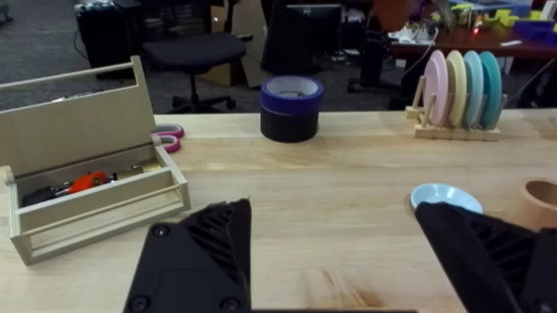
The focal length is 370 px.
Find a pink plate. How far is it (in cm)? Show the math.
Location: (437, 66)
Edges: (432, 122), (439, 50)
Span in pixels = sqrt((439 - 432)**2 + (122 - 50)**2) = 72 px
Physical span ~ 10.7 cm
Depth = focal length * physical span / span in pixels = 370 * 10.7 / 72 = 55.0 cm
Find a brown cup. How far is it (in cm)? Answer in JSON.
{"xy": [542, 207], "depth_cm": 36.4}
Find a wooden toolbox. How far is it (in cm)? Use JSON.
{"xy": [70, 137], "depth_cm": 44.7}
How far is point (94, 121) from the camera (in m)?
0.452
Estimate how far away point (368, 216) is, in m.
0.438
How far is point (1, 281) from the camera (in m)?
0.366
